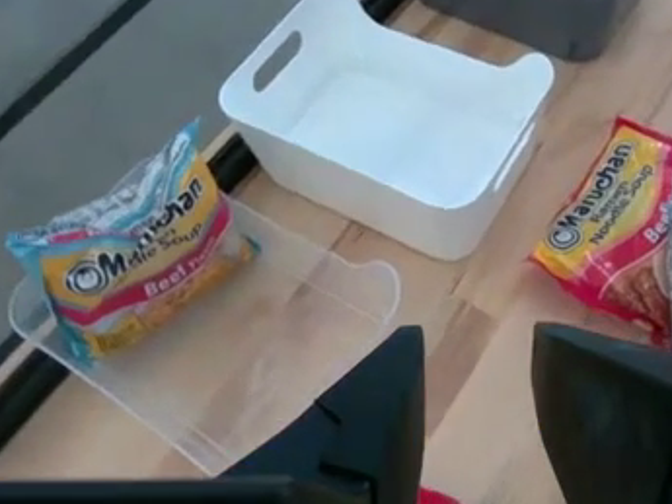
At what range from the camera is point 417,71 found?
1.560 feet

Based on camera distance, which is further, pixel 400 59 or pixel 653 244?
pixel 400 59

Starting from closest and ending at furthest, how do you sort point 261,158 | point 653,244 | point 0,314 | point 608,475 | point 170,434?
point 608,475, point 653,244, point 170,434, point 261,158, point 0,314

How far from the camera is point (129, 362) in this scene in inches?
17.27

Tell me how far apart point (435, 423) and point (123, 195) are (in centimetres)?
23.3

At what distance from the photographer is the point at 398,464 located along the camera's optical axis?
0.228ft

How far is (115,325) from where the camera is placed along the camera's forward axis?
392 millimetres

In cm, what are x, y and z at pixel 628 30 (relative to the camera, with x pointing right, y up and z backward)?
(25.0, 19.1, -50.9)

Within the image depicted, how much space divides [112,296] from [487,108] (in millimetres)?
287

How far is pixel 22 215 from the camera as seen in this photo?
1.619m

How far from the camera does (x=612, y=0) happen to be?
0.453m

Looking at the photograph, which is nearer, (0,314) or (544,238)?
(544,238)

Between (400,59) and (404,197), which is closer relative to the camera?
(404,197)

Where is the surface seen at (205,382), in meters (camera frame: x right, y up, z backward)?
(-0.083, -0.085, -0.424)

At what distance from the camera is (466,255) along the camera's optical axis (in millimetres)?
432

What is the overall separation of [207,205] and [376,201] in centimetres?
10.4

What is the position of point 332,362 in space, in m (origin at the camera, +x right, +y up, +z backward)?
(-0.001, -0.072, -0.414)

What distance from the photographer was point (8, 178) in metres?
1.688

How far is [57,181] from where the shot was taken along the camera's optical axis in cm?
165.2

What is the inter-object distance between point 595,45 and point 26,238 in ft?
1.394

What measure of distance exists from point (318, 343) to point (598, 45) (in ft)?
1.073

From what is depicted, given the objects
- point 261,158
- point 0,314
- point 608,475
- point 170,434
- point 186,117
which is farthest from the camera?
point 186,117

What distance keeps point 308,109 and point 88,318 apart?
23.6 cm
